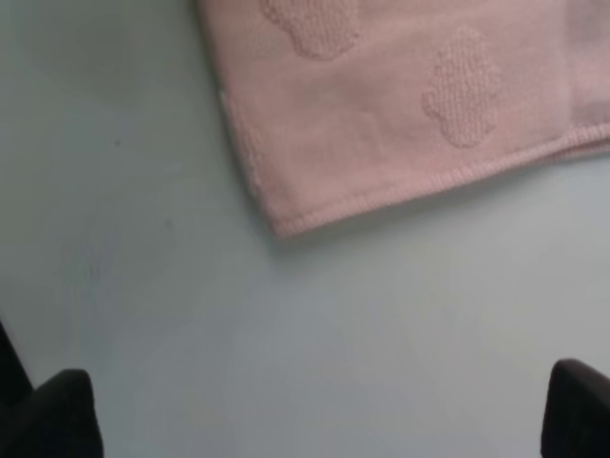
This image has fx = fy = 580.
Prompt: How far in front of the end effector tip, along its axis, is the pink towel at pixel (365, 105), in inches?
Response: 4 in.

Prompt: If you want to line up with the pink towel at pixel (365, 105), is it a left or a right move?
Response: Right.

